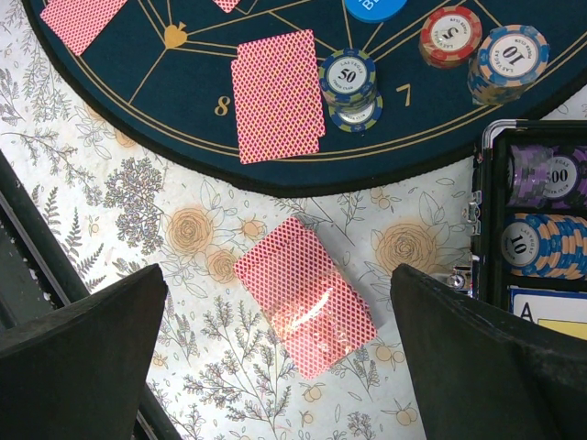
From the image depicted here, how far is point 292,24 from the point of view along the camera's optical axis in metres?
0.318

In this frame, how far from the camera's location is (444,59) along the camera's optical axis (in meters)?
0.282

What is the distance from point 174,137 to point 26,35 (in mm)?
196

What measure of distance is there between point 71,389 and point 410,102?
281 millimetres

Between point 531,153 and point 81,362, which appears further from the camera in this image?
point 531,153

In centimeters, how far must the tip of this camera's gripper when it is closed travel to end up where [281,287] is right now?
14.6

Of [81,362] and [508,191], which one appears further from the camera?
[508,191]

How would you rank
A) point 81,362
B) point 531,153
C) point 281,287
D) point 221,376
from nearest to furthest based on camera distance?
point 81,362, point 531,153, point 281,287, point 221,376

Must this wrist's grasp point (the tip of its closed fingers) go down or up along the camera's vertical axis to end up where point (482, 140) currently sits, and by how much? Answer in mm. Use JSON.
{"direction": "up", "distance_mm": 70}

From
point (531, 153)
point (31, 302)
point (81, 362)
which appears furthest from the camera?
point (31, 302)

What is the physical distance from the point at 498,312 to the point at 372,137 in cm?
21.9

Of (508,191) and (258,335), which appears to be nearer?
(508,191)

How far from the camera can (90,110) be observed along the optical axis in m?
0.352

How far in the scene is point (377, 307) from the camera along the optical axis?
0.296 metres

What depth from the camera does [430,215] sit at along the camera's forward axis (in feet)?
0.963

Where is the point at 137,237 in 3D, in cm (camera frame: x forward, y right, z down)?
(33.6, -13.5, 1.5)

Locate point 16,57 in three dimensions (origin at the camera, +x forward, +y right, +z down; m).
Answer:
(0.371, -0.268, -0.157)

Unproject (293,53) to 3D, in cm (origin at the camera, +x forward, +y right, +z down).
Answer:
(31.5, 0.0, -13.2)

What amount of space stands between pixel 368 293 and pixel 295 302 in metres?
0.055

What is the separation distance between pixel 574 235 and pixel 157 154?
0.306m

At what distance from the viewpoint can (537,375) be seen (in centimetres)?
6.6

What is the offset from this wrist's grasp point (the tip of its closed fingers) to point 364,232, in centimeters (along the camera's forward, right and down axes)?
(15.2, 6.0, -1.1)

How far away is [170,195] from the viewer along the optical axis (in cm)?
33.2

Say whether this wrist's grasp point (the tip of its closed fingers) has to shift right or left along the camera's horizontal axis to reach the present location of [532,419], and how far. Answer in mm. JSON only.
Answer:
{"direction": "right", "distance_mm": 46}

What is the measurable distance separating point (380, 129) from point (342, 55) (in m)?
0.060

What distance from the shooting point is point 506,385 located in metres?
0.074

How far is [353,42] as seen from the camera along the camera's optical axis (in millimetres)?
308
